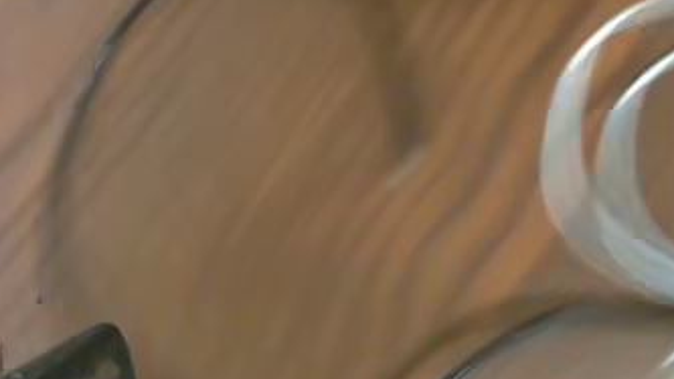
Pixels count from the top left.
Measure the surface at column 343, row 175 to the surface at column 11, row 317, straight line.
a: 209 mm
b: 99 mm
a
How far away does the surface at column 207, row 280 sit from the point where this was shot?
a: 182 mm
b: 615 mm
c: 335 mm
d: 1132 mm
c
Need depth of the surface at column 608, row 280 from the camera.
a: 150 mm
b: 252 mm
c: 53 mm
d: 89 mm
b
